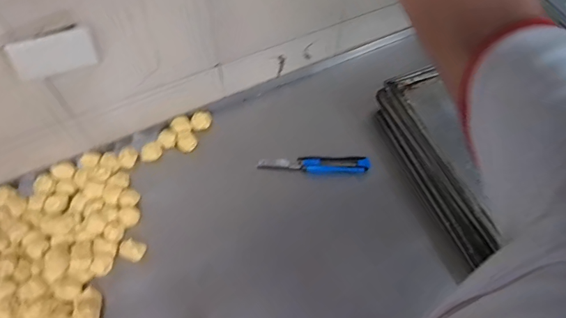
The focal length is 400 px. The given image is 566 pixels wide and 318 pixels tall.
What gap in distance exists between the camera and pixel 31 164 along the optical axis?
810 millimetres

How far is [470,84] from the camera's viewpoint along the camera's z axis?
0.298m

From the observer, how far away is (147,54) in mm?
726

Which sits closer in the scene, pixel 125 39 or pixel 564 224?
pixel 564 224

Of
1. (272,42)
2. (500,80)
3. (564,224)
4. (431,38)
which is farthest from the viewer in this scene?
(272,42)

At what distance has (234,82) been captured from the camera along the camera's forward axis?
89.1cm

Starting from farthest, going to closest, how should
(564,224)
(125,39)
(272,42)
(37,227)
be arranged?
(272,42), (37,227), (125,39), (564,224)

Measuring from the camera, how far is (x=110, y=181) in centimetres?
80.9

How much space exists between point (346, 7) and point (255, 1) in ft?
0.657

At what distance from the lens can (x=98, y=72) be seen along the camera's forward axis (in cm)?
70.6

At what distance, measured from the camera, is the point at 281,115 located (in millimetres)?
974

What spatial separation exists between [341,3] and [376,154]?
13.38 inches

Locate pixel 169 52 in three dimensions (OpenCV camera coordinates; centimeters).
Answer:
(-21.2, -19.9, 74.9)

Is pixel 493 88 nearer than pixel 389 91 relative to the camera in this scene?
Yes

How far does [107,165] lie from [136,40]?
27.8 cm

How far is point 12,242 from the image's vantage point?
74.1 centimetres

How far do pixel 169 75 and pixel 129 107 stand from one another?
0.358ft

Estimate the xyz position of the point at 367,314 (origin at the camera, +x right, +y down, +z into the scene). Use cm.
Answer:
(18.7, 34.3, 88.3)

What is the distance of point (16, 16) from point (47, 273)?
43.3cm

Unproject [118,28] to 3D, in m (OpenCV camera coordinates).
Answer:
(-0.269, -0.213, 0.657)

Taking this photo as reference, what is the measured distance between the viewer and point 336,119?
95.9 cm

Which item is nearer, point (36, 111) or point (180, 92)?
point (36, 111)

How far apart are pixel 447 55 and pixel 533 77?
0.080 m
